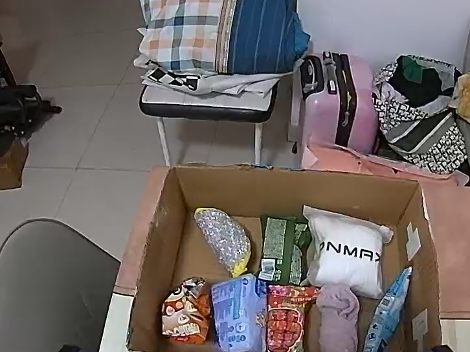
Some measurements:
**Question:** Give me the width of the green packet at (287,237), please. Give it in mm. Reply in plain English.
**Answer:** The green packet at (287,237) has a width of 56 millimetres.

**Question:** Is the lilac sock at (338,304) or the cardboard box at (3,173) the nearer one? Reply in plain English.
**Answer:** The nearer to the camera, of the lilac sock at (338,304) and the cardboard box at (3,173), is the lilac sock.

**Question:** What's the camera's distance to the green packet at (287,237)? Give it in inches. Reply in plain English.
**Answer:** The camera sees the green packet at (287,237) at a depth of 20.9 inches.

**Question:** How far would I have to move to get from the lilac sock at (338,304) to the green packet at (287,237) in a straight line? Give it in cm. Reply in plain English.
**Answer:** The real-world distance between the lilac sock at (338,304) and the green packet at (287,237) is approximately 12.0 centimetres.

